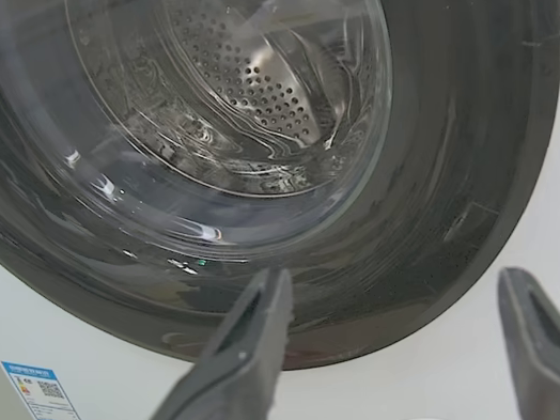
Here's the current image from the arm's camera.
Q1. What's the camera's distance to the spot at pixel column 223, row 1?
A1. 42.4 cm

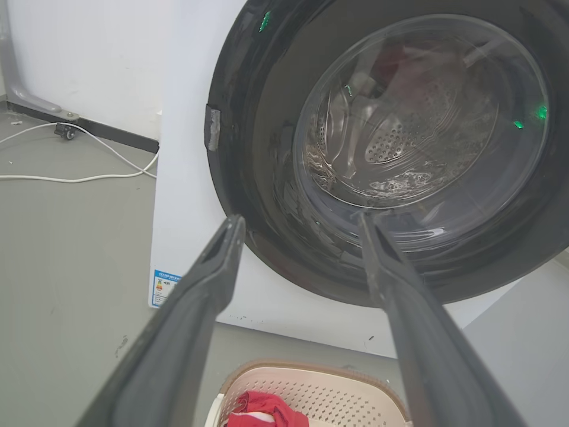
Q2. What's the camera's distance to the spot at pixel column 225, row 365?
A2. 58.4 cm

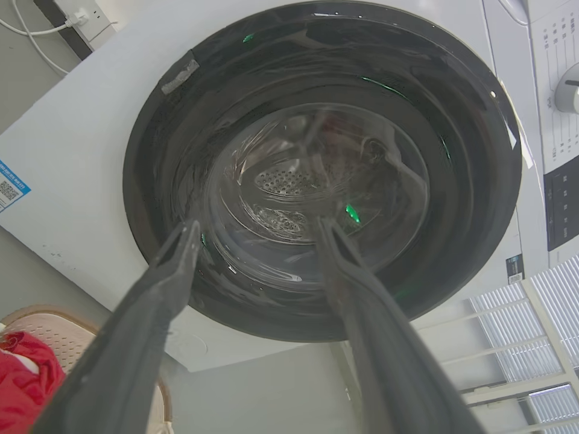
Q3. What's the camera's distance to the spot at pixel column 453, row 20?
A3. 30.1 cm

